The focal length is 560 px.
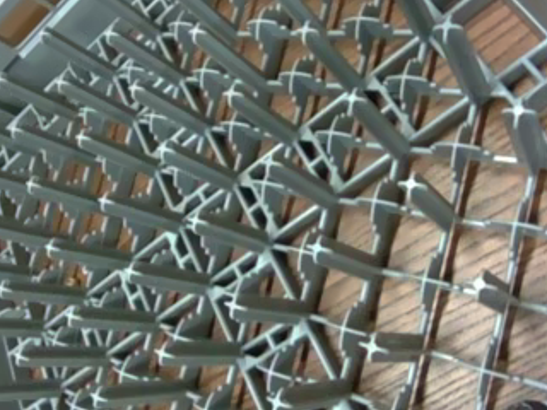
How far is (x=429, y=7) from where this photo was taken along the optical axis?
1.137 feet

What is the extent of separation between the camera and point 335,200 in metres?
0.347

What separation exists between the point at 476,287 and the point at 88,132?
29.9 centimetres

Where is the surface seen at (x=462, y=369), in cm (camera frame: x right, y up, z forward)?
(10.0, -8.8, 29.7)

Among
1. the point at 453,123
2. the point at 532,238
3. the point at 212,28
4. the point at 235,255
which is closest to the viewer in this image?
the point at 532,238

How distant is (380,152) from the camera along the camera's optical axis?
34.9 cm

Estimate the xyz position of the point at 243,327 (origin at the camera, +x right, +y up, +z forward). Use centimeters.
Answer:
(-2.0, -7.9, 35.7)

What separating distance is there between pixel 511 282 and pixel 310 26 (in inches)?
7.34

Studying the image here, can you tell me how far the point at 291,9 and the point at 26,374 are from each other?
35.7cm

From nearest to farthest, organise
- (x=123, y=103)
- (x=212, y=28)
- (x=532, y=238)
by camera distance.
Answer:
(x=532, y=238), (x=212, y=28), (x=123, y=103)

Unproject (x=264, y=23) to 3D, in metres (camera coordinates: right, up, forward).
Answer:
(-0.007, 0.128, 0.396)

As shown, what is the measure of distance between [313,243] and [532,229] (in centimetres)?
11.6

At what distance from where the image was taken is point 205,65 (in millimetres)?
418

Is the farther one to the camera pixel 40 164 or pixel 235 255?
pixel 40 164

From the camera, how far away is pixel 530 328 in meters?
0.287

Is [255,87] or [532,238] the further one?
[255,87]

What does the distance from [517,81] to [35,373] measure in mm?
414

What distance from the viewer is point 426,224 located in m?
0.323

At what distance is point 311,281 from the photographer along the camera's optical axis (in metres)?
0.345

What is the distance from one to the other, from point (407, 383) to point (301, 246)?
4.00 inches

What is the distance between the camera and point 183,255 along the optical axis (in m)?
0.393

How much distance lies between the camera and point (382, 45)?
364 millimetres

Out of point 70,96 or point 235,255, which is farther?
point 70,96
